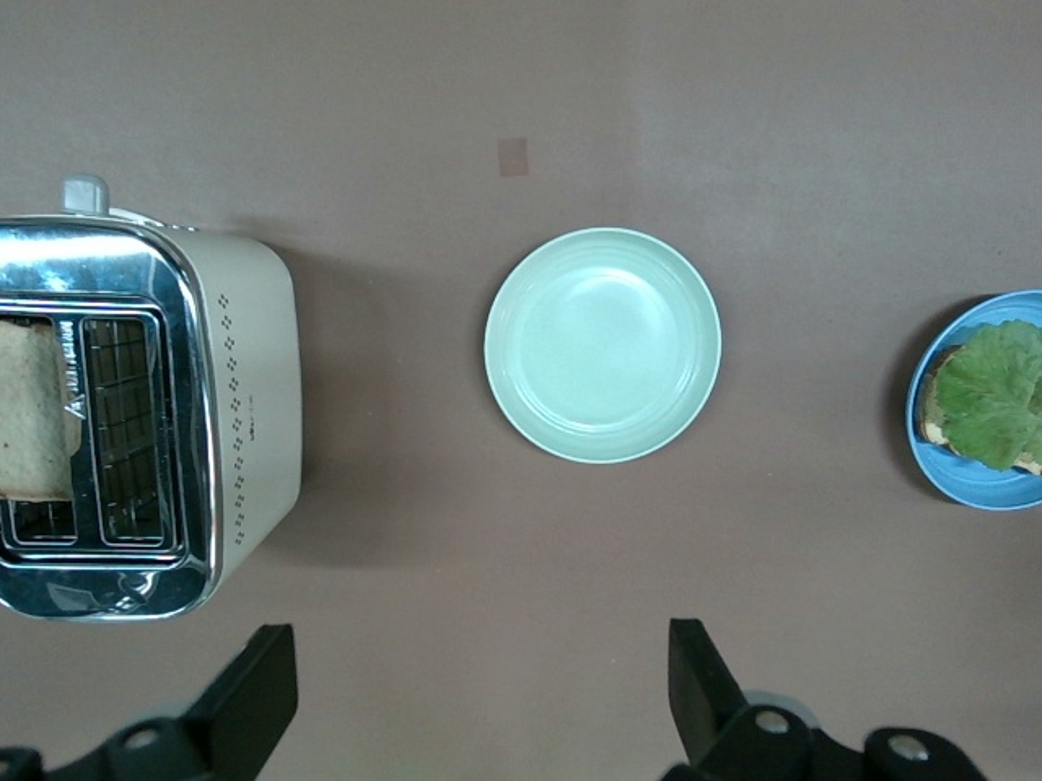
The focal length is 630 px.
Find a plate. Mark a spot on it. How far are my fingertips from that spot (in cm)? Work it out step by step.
Where the fingertips would meet: at (486, 635), depth ≈ 16.4 cm
Plate: at (603, 332), depth ≈ 54.2 cm
Ahead = object depth - fingertip depth = 54.2 - 16.4 = 37.8 cm
Right of the fingertips ≈ 7.6 cm
Down from the fingertips ≈ -11.8 cm
Total distance = sqrt(ahead^2 + right^2 + down^2) = sqrt(37.8^2 + 7.6^2 + (-11.8)^2) = 40.3 cm
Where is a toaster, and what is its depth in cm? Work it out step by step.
Pixel: (150, 350)
Edges: (150, 218), (150, 619)
Size in pixels = 619 - 218 = 401 px
Actual size ≈ 24.7 cm
Depth = focal length * actual size / size in pixels = 630 * 24.7 / 401 = 38.8 cm
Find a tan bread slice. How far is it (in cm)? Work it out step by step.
Pixel: (35, 427)
Edges: (35, 324), (35, 500)
Size in pixels = 500 - 324 = 176 px
Actual size ≈ 10.3 cm
Depth = focal length * actual size / size in pixels = 630 * 10.3 / 176 = 36.9 cm
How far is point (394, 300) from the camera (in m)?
0.540
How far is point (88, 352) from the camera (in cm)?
36.6
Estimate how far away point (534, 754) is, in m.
0.629
